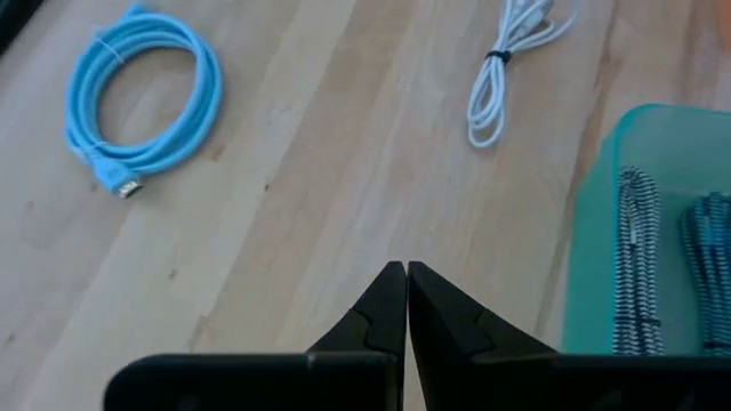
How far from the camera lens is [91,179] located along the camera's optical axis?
281 millimetres

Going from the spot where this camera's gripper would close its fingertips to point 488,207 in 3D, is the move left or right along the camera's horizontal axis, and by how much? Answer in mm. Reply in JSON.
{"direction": "right", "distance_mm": 66}

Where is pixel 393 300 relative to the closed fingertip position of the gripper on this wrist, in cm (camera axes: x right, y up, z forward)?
(-0.5, 0.0, -3.1)

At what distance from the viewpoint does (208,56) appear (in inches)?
11.30

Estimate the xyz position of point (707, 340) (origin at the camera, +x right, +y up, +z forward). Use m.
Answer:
(0.176, -0.068, 0.190)

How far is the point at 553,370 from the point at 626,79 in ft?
0.940

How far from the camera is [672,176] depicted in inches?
8.52

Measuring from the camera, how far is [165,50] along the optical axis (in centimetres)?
31.3

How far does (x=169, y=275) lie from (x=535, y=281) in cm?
23.5

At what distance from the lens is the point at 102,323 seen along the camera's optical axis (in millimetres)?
243

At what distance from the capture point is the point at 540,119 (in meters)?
0.250

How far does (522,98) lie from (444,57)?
0.065 meters

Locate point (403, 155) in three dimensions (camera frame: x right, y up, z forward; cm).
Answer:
(2.4, 3.7, 25.4)

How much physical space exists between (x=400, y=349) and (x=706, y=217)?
23.3 cm

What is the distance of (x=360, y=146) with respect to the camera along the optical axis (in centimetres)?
26.0

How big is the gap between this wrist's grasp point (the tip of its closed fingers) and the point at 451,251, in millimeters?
128

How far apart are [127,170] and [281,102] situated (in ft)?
0.388

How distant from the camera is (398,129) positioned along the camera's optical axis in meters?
0.261

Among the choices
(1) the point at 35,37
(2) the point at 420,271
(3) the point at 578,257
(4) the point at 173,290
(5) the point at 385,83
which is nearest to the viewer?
(2) the point at 420,271

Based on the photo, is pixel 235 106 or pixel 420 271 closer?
pixel 420 271

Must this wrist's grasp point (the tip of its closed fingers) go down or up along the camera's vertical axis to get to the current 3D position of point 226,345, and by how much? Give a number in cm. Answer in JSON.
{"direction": "down", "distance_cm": 6.6}

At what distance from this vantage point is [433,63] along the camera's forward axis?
0.274 m

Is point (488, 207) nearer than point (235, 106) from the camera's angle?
Yes

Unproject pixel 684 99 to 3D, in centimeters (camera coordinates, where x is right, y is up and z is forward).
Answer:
(20.8, 7.2, 24.1)

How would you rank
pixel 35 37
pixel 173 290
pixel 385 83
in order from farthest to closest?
pixel 35 37
pixel 385 83
pixel 173 290

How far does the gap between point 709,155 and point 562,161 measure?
7.2 cm
